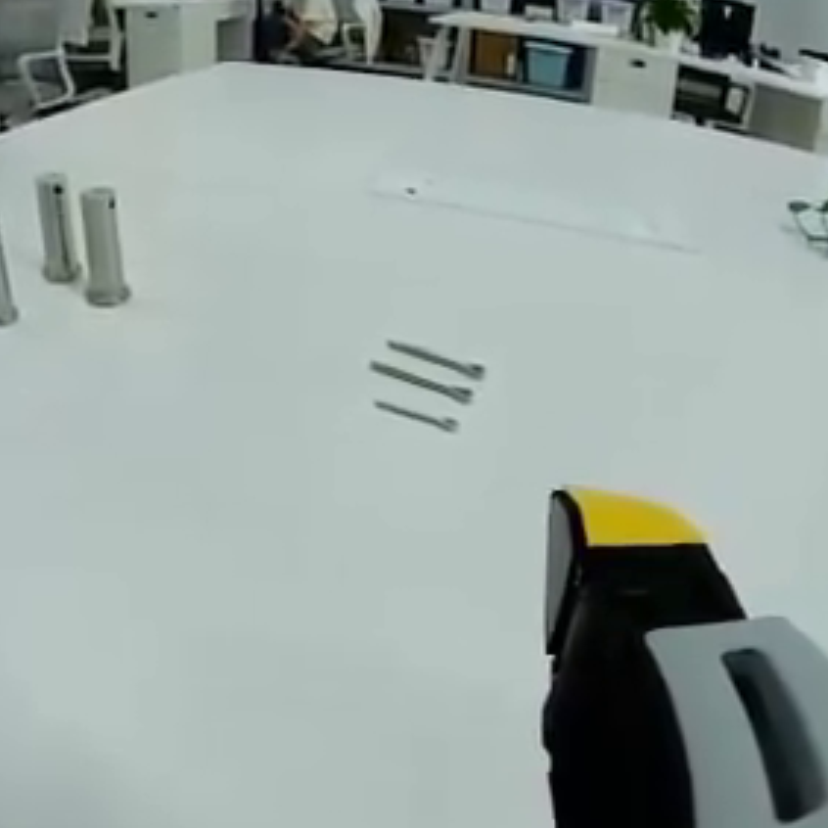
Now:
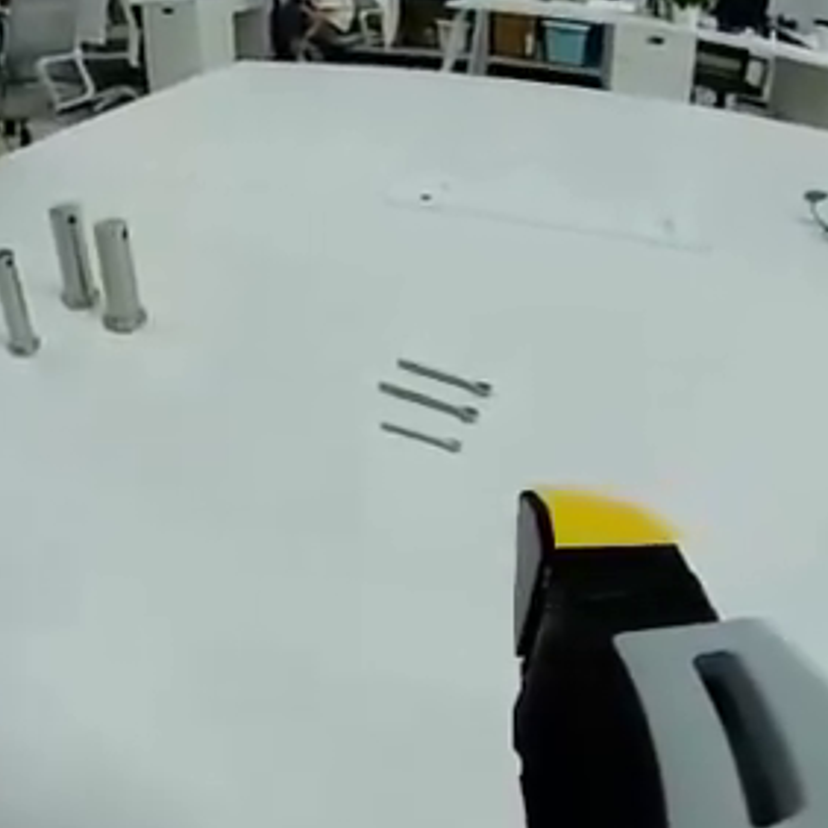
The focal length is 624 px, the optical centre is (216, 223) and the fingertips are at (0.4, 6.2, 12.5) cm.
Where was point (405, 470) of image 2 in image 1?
[398, 451]
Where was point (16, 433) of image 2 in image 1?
out of view
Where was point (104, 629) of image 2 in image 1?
[84, 614]
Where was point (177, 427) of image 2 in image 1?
[162, 401]
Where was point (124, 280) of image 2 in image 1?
[109, 253]
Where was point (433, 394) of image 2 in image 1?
[425, 375]
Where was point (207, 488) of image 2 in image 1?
[193, 464]
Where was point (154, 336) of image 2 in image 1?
[138, 311]
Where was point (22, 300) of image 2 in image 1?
[3, 269]
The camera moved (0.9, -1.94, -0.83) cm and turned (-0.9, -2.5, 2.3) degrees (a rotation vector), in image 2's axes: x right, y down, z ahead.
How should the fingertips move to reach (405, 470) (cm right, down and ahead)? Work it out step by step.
Match in image 1: (398, 451)
Lens distortion: too large to triangulate
Depth ≈ 24.4 cm
Right of the camera ≈ 8.1 cm
Down from the camera ≈ 10.6 cm
Offset = (right, down, depth) - fingertips = (8.1, 10.6, 24.4) - (0.4, 6.2, 12.5) = (7.7, 4.4, 11.9) cm
Between the fingers? no
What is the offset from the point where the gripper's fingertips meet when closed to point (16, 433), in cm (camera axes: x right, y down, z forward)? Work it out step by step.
Match in image 1: out of view, so can't triangulate
Depth ≈ 28.2 cm
Right of the camera ≈ -9.8 cm
Down from the camera ≈ 10.3 cm
Offset = (right, down, depth) - fingertips = (-9.8, 10.3, 28.2) - (0.4, 6.2, 12.5) = (-10.2, 4.1, 15.7) cm
Between the fingers? no
